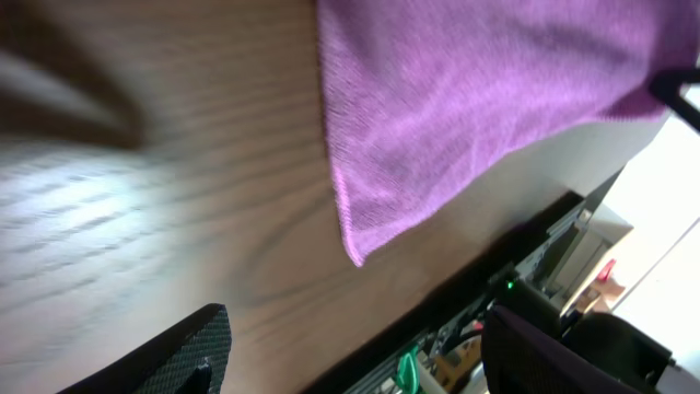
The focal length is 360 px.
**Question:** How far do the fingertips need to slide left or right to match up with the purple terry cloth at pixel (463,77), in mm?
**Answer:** Close to 53 mm right.

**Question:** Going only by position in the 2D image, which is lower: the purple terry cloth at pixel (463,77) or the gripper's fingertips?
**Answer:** The gripper's fingertips are lower in the 2D image.

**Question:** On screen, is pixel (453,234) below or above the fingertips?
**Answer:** Pixel (453,234) appears above the fingertips in the frame.

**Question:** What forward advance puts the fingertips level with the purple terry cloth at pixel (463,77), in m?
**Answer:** Approx. 0.105 m.

